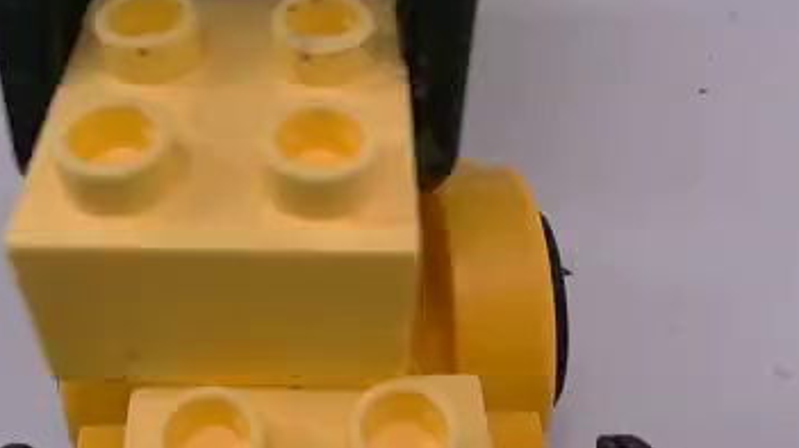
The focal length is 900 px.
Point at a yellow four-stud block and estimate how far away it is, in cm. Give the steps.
Location: (221, 305)
Opposite edges: (24, 185), (415, 189)
Apparent size = √((415 - 24)² + (189 - 185)²) = 391 px
Physical size ≈ 3.2 cm
Depth = focal length · physical size / apparent size = 900 · 3.2 / 391 = 7.4 cm
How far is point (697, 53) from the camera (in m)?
0.170
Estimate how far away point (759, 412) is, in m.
0.119
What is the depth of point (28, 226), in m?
0.070
